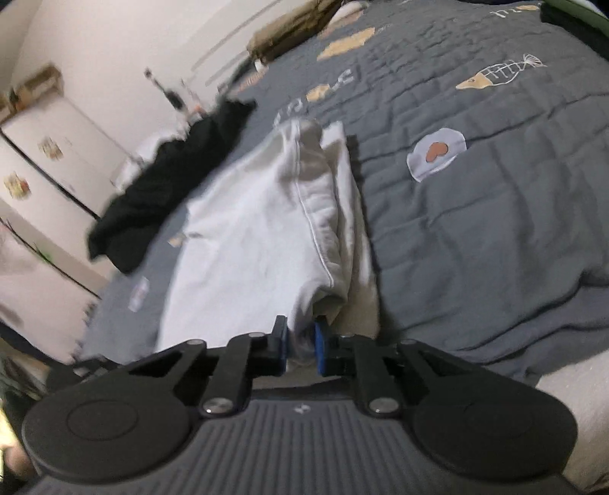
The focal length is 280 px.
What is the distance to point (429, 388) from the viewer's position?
6.0 cm

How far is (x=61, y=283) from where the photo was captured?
5.715ft

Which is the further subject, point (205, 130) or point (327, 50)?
point (327, 50)

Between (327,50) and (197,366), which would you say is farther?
(327,50)

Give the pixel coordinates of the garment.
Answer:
[267,235]

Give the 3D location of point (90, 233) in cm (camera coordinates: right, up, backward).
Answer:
(-55.5, 5.5, -59.4)

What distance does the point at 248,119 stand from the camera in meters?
0.735

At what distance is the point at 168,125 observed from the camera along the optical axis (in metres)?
2.015

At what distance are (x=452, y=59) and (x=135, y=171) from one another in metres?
1.352

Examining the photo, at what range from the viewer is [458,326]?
0.509 feet

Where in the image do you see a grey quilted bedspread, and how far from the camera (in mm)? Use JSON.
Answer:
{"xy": [476, 228], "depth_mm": 175}

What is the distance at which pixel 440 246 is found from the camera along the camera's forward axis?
191 mm

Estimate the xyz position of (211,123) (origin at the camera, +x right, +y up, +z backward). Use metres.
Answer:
(-0.223, 0.323, -0.621)

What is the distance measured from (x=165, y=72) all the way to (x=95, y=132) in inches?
37.89

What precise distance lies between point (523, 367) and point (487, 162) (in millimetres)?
165

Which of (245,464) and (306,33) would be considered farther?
(306,33)

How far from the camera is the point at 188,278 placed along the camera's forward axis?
309 mm

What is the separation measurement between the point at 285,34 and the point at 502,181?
146.9 centimetres

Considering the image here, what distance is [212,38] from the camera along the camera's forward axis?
1397 millimetres
